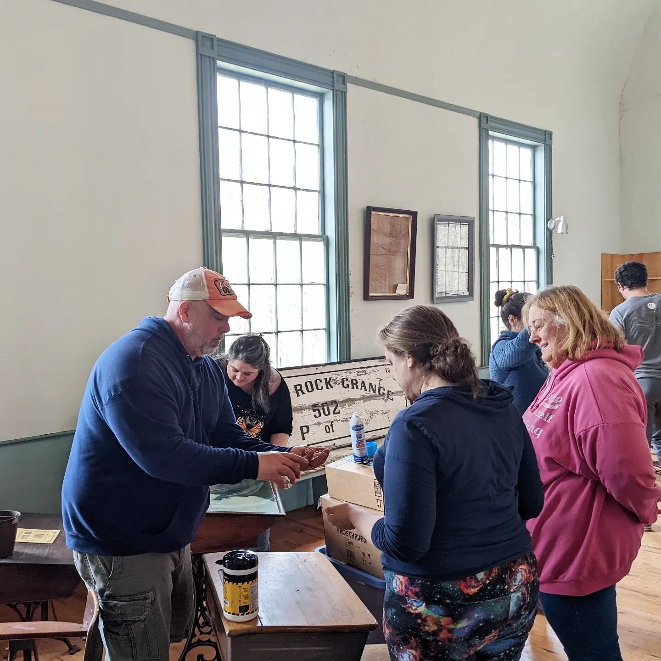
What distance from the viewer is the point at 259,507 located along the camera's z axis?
2842 millimetres

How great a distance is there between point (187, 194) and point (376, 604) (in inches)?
117

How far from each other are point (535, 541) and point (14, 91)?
3556mm

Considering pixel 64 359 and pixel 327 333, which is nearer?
pixel 64 359

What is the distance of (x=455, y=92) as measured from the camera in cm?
657

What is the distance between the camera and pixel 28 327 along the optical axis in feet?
12.3

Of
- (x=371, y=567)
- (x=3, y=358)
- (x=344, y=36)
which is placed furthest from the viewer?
(x=344, y=36)

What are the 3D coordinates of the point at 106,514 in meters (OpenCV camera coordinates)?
(-0.68, 0.56, 1.96)

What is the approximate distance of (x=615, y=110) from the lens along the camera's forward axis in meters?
9.13

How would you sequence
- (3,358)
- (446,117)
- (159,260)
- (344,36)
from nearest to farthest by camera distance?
1. (3,358)
2. (159,260)
3. (344,36)
4. (446,117)

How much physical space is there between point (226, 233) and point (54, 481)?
210 cm

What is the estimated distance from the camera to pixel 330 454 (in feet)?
16.8

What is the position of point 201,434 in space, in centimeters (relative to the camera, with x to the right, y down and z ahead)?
(-46, 37, 229)

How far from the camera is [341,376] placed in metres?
5.26

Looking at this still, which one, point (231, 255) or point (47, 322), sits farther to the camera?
point (231, 255)

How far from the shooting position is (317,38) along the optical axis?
17.3 ft

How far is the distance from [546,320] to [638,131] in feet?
26.6

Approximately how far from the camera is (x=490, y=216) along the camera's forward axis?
730 centimetres

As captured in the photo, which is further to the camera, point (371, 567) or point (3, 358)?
point (3, 358)

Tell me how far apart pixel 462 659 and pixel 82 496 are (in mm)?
1188

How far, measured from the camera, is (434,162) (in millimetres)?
6375

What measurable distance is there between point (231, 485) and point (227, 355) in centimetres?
87

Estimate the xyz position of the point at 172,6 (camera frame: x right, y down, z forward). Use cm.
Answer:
(-106, -218, 433)
